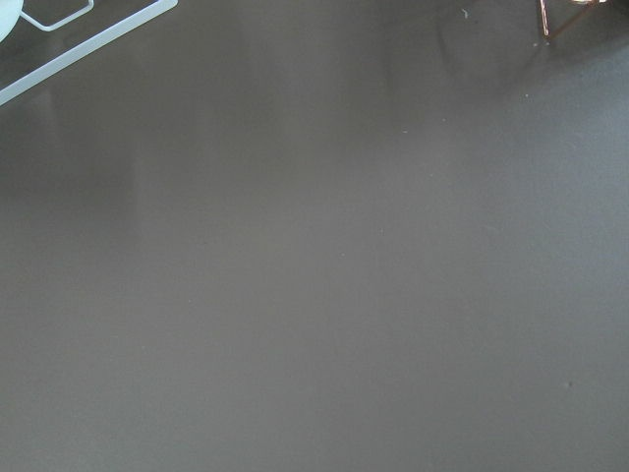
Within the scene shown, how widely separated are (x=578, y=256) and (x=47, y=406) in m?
0.432

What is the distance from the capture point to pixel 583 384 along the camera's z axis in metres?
0.359

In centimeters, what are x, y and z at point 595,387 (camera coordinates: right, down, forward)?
(22.1, 11.8, 35.9)

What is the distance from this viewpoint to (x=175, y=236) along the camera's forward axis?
0.357 m

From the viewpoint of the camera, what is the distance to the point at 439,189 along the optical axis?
1.176ft

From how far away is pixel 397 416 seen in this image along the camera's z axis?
1.174ft

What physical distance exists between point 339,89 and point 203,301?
196mm

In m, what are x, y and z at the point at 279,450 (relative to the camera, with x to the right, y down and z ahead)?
(-0.028, 0.166, 0.357)

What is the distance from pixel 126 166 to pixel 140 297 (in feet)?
0.336

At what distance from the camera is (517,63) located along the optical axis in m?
0.359

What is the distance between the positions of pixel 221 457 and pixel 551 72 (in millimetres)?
399

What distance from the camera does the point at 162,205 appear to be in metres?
0.357

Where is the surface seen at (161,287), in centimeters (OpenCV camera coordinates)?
(-11.9, 3.8, 35.6)

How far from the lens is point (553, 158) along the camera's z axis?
35.9 cm

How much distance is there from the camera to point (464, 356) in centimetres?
35.8

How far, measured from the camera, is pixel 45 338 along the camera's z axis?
0.356 metres

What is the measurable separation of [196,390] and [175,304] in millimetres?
69

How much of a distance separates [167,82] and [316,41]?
0.121 m
